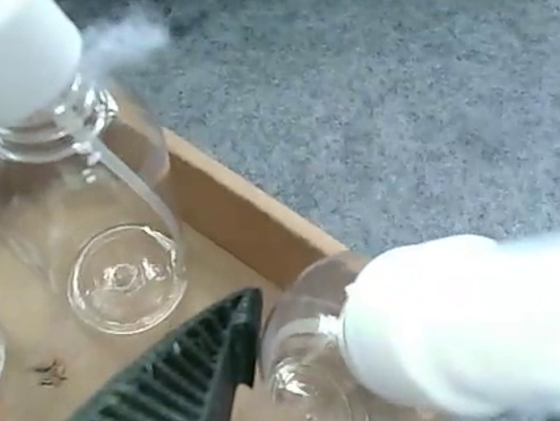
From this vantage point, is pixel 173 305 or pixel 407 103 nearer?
pixel 173 305

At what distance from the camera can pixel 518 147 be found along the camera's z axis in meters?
0.240

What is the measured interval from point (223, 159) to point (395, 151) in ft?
0.226

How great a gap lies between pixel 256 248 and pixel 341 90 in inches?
3.56

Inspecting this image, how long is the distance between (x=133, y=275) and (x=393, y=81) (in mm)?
134

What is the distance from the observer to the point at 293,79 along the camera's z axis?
249mm

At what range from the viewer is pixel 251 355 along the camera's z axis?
0.116 m

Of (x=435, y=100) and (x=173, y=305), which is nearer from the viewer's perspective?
(x=173, y=305)

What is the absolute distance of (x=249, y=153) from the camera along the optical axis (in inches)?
9.07

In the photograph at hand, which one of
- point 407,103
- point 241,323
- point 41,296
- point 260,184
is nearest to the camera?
point 241,323

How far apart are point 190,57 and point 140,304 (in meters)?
0.108

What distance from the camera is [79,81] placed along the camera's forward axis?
0.101m

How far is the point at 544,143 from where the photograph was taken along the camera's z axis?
0.242 meters

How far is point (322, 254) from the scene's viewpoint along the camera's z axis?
0.168 metres

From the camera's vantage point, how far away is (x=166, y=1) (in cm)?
26.4

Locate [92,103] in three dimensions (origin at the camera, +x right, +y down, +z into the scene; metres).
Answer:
(-0.033, -0.019, 0.108)

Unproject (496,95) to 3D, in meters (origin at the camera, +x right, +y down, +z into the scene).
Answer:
(0.094, -0.050, 0.252)

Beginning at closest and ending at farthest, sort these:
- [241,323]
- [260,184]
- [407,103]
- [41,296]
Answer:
[241,323], [41,296], [260,184], [407,103]

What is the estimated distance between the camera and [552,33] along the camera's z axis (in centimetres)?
27.0

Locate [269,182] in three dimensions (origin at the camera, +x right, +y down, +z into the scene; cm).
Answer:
(-0.4, -1.1, 22.5)

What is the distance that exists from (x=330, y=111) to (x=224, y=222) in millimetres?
77

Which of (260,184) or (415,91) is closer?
(260,184)

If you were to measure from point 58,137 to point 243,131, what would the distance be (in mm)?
132
